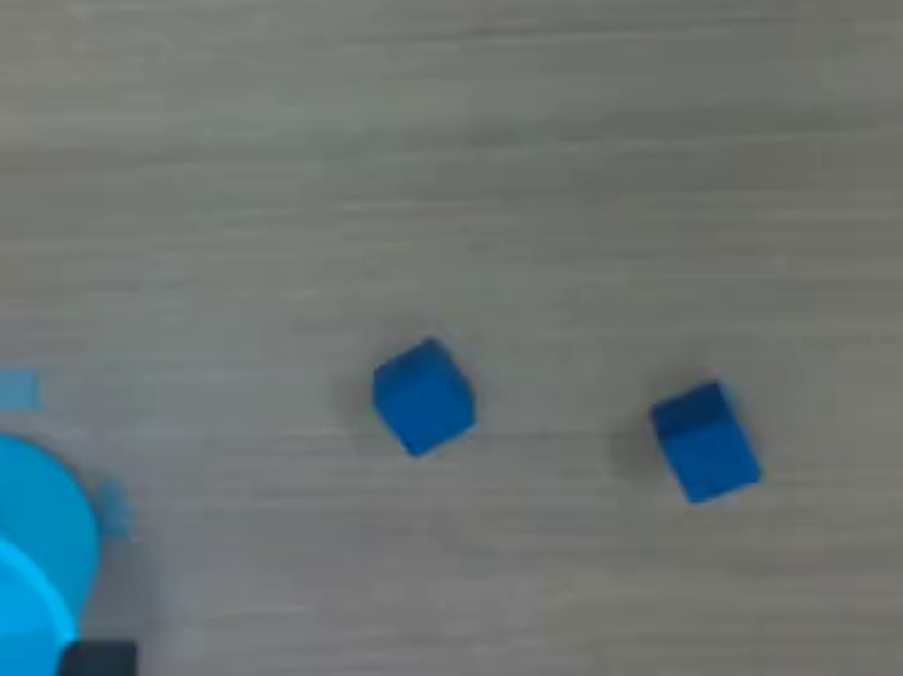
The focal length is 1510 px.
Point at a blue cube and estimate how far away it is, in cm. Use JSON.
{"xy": [424, 399], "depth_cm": 49.8}
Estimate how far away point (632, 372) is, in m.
0.516
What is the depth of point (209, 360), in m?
0.530
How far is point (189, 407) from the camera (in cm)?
53.7
